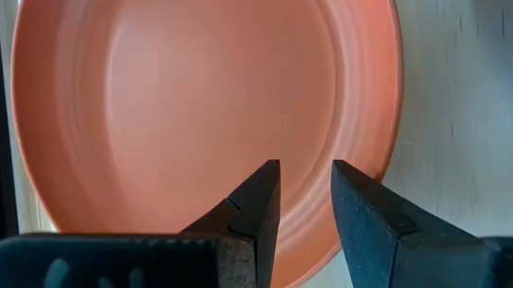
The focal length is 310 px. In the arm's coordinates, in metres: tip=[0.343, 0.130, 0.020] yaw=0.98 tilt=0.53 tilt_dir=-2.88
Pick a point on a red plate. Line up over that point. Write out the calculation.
Red plate: at (204, 80)
Going straight down, the gripper lands at: (331, 163)
Error right in the image ≈ -0.064 m
Error up in the image ≈ 0.039 m
Image right, in the arm's axes = (cos(yaw), sin(yaw)) = (cos(0.98), sin(0.98)) = (0.557, 0.830)
Image up, in the arm's axes = (-sin(yaw), cos(yaw)) = (-0.830, 0.557)
Move = error right × image right + error up × image up = -0.064 × (0.557, 0.830) + 0.039 × (-0.830, 0.557) = (-0.068, -0.031) m
Goal = tip + move = (0.343, 0.130) + (-0.068, -0.031) = (0.275, 0.099) m
Distance to move = √((-0.068)² + (-0.031)²) = 0.075 m
Already lined up (within 0.02 m)? 0.075 ≥ 0.02, so no
